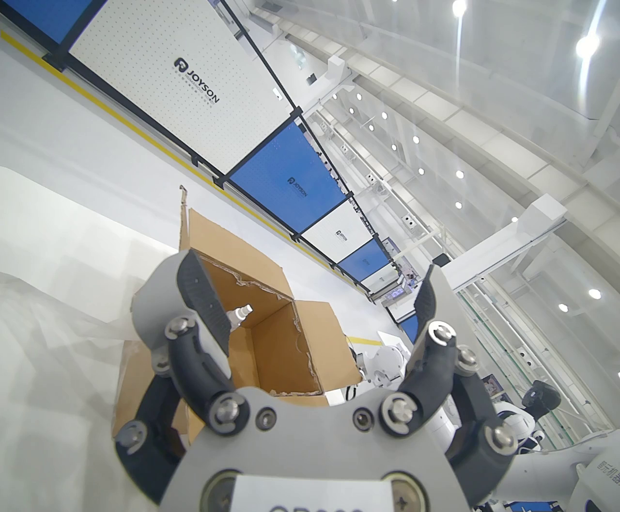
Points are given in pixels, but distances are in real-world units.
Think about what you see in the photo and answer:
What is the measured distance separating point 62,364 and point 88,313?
85 millimetres

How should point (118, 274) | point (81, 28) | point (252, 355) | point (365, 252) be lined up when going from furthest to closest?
1. point (365, 252)
2. point (81, 28)
3. point (252, 355)
4. point (118, 274)

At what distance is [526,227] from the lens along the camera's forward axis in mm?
4471

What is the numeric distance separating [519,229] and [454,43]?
12.781ft

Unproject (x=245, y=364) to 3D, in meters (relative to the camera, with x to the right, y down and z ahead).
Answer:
(-0.164, 0.261, 0.551)

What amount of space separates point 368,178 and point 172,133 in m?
5.546

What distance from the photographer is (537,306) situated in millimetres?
5641

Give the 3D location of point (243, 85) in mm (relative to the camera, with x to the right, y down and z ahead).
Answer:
(-611, -1486, 1947)

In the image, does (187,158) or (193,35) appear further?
(187,158)

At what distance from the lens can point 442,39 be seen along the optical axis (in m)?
4.193

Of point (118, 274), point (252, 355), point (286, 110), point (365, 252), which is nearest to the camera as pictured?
point (118, 274)

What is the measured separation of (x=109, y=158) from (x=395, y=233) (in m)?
6.527

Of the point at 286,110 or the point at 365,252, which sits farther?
the point at 365,252

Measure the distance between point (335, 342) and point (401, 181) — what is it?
735.5 centimetres

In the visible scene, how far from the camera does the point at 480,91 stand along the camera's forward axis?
173.72 inches

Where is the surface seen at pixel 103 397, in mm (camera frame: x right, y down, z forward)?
(-295, 198, 302)

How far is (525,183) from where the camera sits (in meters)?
4.473

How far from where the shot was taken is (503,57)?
11.668 feet

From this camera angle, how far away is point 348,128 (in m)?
7.066

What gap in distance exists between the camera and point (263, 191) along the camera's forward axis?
2.836m

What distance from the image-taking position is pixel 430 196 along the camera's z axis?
682.1 cm

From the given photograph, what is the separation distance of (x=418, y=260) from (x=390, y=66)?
5.064 metres

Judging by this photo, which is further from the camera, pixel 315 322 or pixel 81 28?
pixel 81 28
